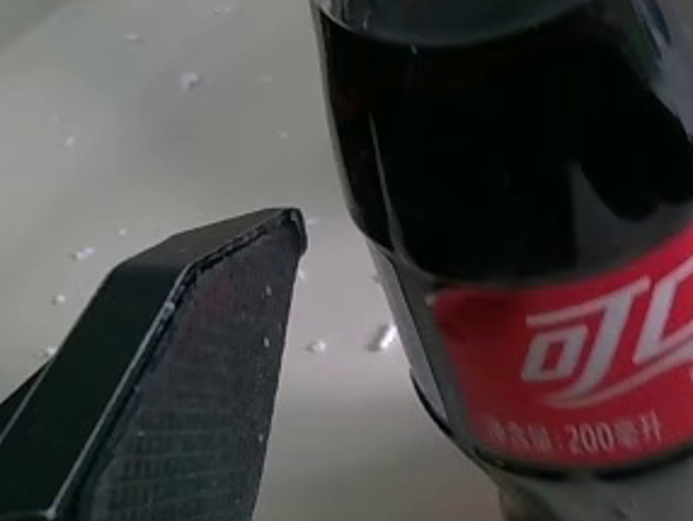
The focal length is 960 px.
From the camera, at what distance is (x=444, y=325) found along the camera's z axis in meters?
0.117

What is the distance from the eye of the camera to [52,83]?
0.375 metres

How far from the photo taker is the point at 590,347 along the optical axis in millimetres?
111

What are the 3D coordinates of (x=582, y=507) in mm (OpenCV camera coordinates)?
(34, 36, 138)

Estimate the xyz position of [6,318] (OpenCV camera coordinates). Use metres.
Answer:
(-0.098, 0.016, 0.297)

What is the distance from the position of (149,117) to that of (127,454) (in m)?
0.280

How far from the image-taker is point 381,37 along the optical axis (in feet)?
0.331

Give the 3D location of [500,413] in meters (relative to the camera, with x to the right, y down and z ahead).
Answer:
(0.020, 0.020, 0.124)

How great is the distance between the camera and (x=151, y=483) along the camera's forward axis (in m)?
0.070

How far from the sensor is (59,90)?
0.370 m

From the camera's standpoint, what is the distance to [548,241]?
103mm

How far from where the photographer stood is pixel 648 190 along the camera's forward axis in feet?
0.330

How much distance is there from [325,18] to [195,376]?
4.8 centimetres

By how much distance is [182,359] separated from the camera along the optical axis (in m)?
0.075

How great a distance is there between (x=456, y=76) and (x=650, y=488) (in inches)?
2.66

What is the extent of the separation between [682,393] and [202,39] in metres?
0.275

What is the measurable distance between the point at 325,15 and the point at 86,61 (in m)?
0.289
